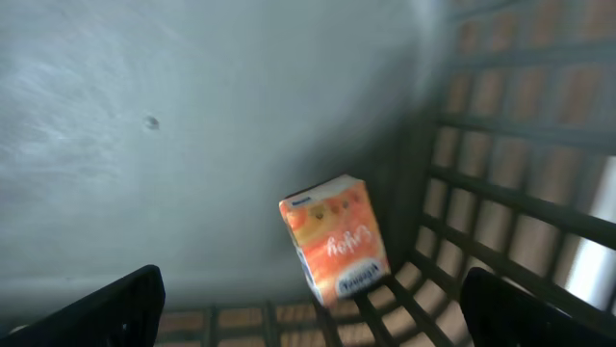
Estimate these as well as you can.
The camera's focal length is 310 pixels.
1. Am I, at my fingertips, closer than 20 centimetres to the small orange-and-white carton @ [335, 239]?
Yes.
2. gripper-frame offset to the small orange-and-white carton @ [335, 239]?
Right: 1.6 centimetres, down: 4.4 centimetres, forward: 7.9 centimetres.
